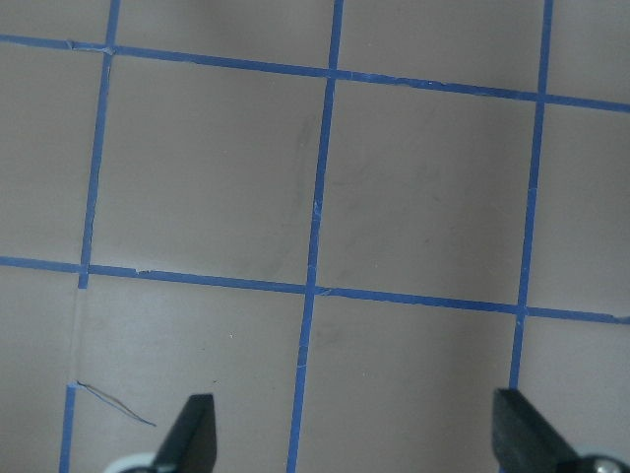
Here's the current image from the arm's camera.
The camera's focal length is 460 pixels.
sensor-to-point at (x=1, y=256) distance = 0.49m
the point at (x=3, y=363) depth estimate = 0.49m
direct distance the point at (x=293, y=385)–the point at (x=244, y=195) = 0.22m
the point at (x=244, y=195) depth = 0.50m
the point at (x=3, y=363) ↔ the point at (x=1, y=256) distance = 0.12m
